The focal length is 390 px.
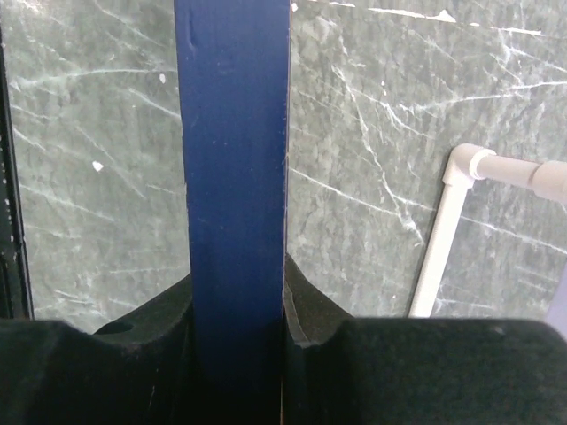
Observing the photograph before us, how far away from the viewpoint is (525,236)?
53.8 centimetres

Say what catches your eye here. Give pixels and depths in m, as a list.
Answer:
- table [378, 257]: 0.488 m

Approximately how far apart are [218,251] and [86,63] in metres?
0.34

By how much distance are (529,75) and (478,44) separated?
0.08 meters

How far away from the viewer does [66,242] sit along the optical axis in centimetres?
38.3

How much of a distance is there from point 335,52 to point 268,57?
1.164ft

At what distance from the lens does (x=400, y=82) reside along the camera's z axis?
16.39 inches

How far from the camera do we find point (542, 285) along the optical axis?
57.9 centimetres

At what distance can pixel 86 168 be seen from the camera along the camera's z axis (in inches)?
14.36

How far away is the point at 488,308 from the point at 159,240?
47.1 cm

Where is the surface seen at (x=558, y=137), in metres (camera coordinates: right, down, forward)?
(0.344, -0.094, 0.494)

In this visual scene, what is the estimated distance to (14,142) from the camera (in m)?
0.34

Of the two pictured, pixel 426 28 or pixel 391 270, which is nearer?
pixel 426 28

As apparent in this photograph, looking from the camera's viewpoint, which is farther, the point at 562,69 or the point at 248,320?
the point at 562,69

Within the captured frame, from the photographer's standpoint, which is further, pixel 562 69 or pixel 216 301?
pixel 562 69

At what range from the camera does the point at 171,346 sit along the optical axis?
0.227ft

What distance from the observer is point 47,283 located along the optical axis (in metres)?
0.39

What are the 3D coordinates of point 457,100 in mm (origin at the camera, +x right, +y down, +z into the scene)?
(196, -126, 441)
